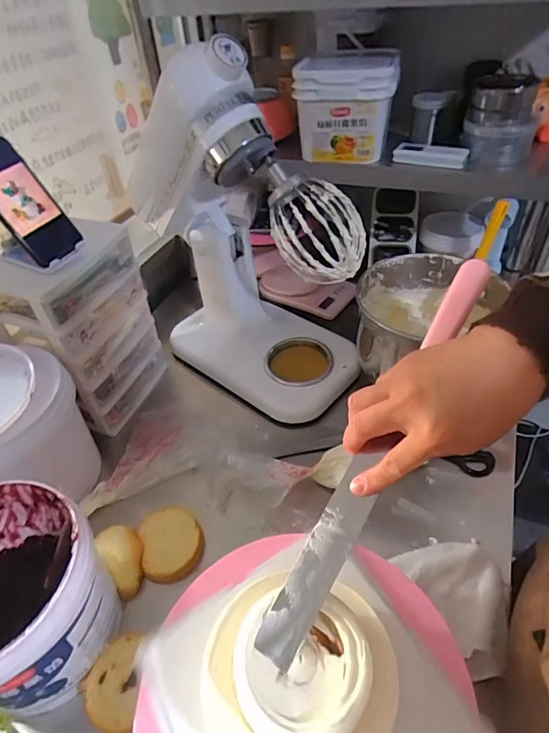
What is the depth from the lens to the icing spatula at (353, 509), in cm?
35.4
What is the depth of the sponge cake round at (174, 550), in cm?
62.1
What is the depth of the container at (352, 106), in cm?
80.3
